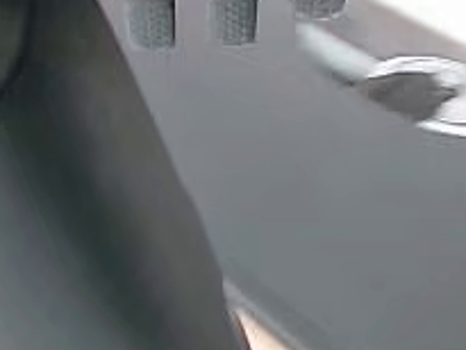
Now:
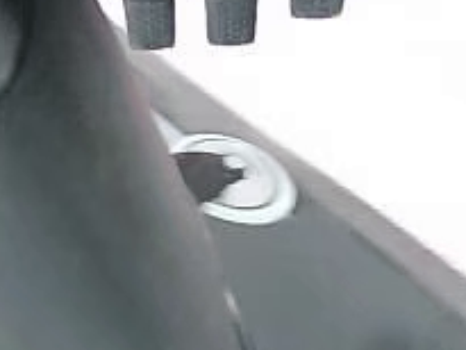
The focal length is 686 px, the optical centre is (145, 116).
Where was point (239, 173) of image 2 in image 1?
[454, 90]
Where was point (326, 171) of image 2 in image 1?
out of view
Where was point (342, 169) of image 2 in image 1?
out of view
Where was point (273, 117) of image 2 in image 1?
out of view
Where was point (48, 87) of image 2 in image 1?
on the gripper
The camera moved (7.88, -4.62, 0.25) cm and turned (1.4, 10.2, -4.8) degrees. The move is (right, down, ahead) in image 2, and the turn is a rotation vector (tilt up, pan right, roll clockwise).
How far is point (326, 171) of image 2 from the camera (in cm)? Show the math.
In image 1: out of view, so can't triangulate
Estimated depth ≈ 70.5 cm
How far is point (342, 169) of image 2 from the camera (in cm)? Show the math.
In image 1: out of view, so can't triangulate
Estimated depth ≈ 69.3 cm
